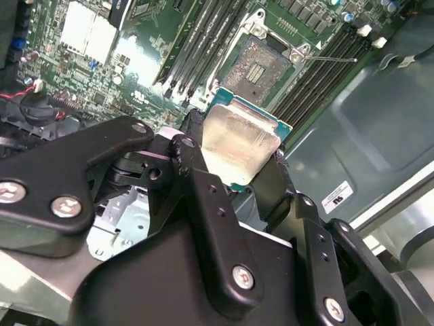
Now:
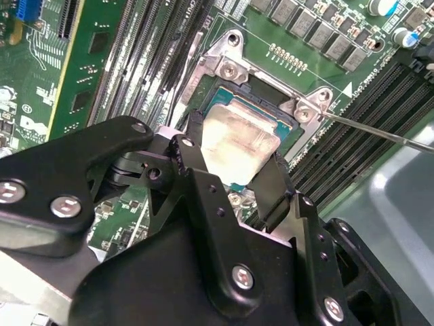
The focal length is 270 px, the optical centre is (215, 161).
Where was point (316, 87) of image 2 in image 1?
[301, 42]
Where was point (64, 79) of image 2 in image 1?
[182, 27]
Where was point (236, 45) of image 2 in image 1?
[261, 17]
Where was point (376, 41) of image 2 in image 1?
[332, 18]
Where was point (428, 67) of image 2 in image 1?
[357, 32]
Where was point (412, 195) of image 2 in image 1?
[352, 105]
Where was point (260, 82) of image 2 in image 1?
[272, 39]
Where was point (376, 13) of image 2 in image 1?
[331, 3]
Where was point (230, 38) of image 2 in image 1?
[258, 13]
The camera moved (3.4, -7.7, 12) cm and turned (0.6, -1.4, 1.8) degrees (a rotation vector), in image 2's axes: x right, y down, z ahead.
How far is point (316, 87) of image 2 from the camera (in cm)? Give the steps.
Same point in image 1: (301, 42)
Lens distortion: small
With the camera's turn undone = (301, 42) rotated by (-0.6, 1.4, -1.8) degrees = (304, 42)
Shift in y = 42 - 87 = -45 px
Pixels from centre = 42 - 161 = -119 px
Depth = (focal length * move down - pixels from centre * move ahead) / shift = (270 * (-7.7) - (-119) * 12) / (-45) = (-2079 - (-1428)) / (-45) = -651 / (-45) = 14.5 cm
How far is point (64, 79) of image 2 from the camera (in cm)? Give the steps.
Same point in image 1: (182, 27)
Lens distortion: small
With the camera's turn undone = (182, 27) rotated by (-0.6, 1.4, -1.8) degrees = (185, 32)
Shift in x = 185 - 64 = 121 px
Pixels from centre = 185 - 215 = -30 px
Depth = (focal length * move right - pixels from centre * move ahead) / shift = (270 * 3.4 - (-30) * 12) / 121 = (918 - (-360)) / 121 = 1278 / 121 = 10.6 cm
